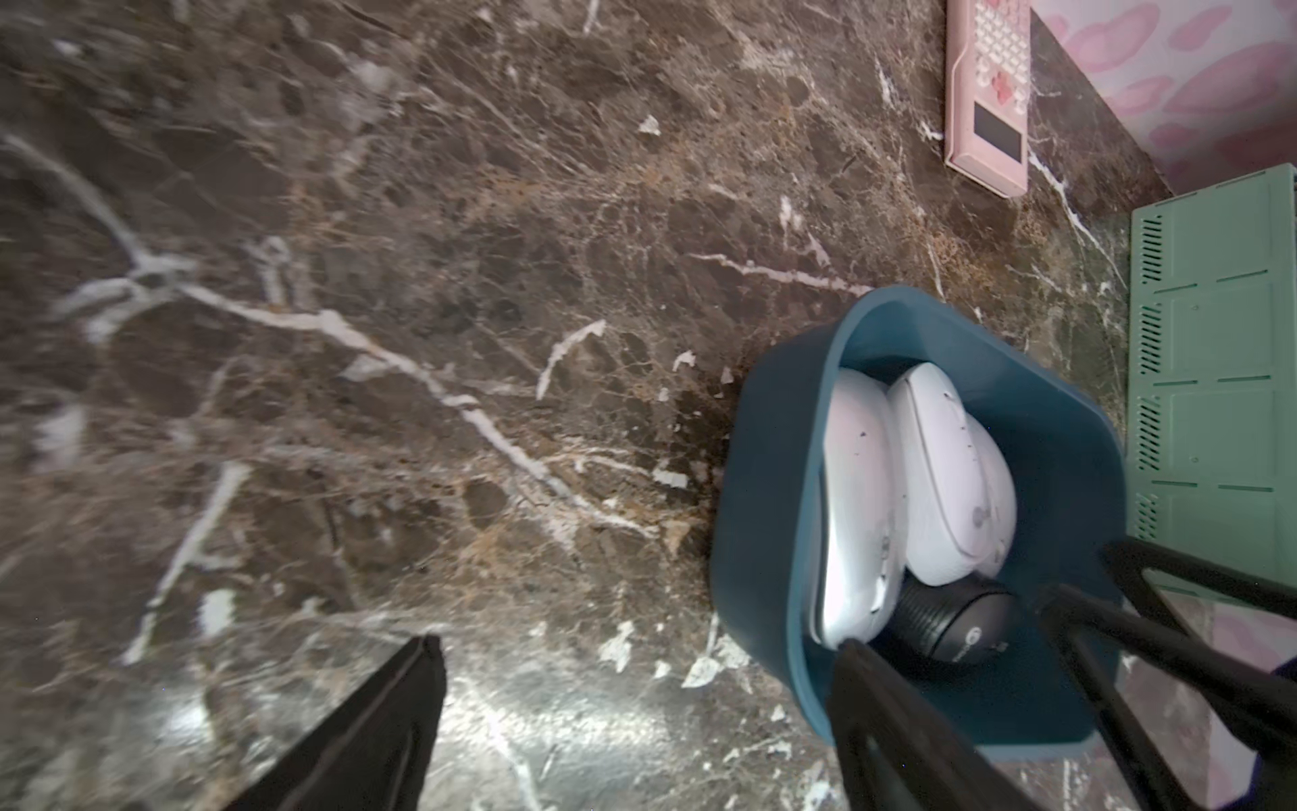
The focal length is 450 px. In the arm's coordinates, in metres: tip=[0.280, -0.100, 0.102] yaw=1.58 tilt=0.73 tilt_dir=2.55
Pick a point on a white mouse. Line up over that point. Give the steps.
White mouse: at (952, 530)
Spot straight below the gripper: (529, 572)
Error right in the image ≈ 0.174 m
Error up in the image ≈ 0.009 m
Image right, in the arm's axes = (cos(yaw), sin(yaw)) = (cos(1.58), sin(1.58)) = (-0.009, 1.000)
Image up, in the arm's axes = (-sin(yaw), cos(yaw)) = (-1.000, -0.009)
Move = error right × image right + error up × image up = 0.174 × (-0.009, 1.000) + 0.009 × (-1.000, -0.009) = (-0.011, 0.174) m
Goal = tip + move = (0.280, -0.100) + (-0.011, 0.174) = (0.269, 0.074) m
Distance to move = √((-0.011)² + 0.174²) = 0.174 m
Already lined up (within 0.02 m)? 0.174 ≥ 0.02, so no
